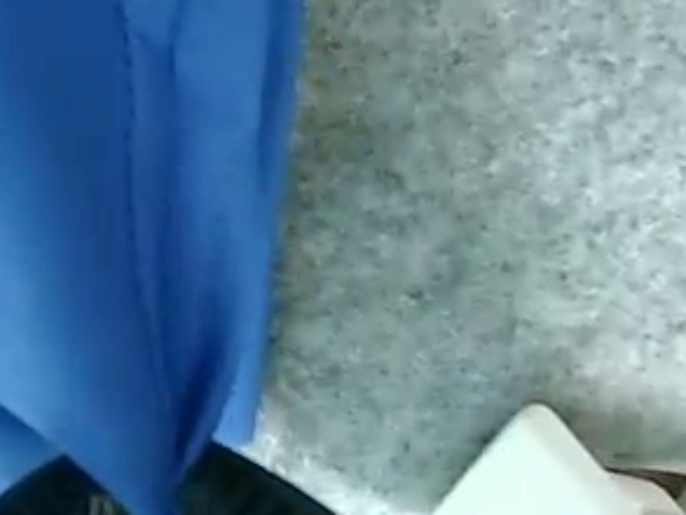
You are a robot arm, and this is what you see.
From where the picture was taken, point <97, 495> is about 11.9 centimeters away.
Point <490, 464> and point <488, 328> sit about 2.3 centimeters from each other.
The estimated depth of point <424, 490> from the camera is 19.0 centimeters.
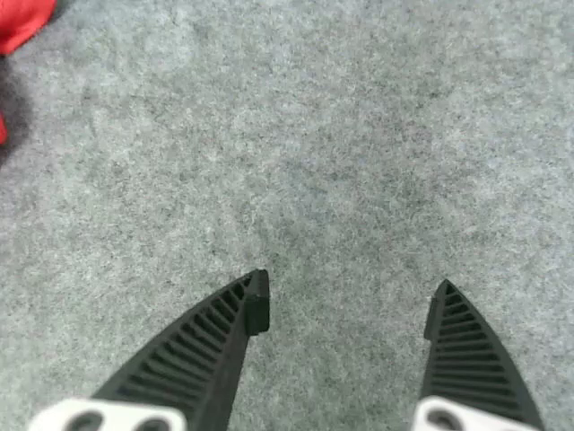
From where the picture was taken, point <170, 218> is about 15.8 centimeters away.
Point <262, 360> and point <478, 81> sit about 14.4 centimeters from each other.
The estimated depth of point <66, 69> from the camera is 16.8 centimeters.
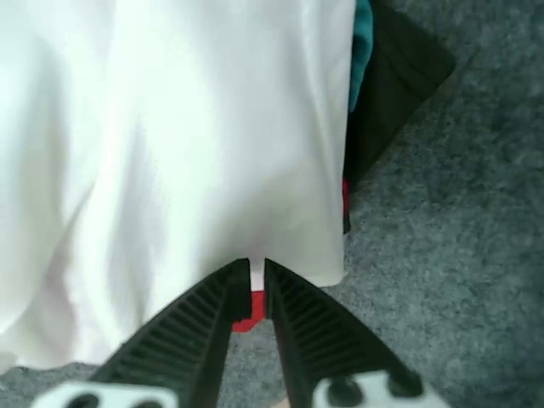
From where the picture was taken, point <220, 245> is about 10.7 centimeters away.
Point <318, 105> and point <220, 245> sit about 4.6 centimeters from each other.
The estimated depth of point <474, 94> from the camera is 15.3 centimeters.
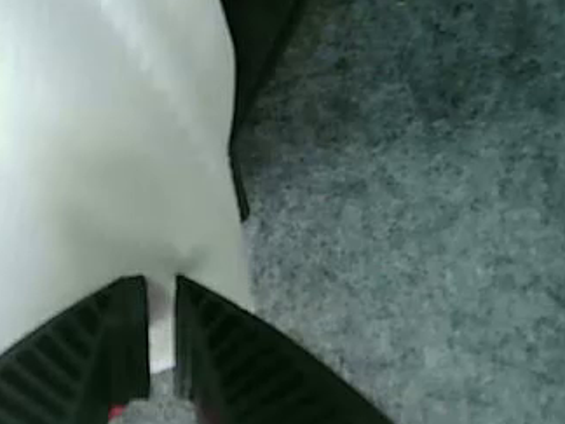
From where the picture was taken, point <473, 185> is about 15.7 centimeters away.
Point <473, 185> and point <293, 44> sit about 4.4 centimeters from each other.
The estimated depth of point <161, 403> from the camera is 17.2 centimeters.
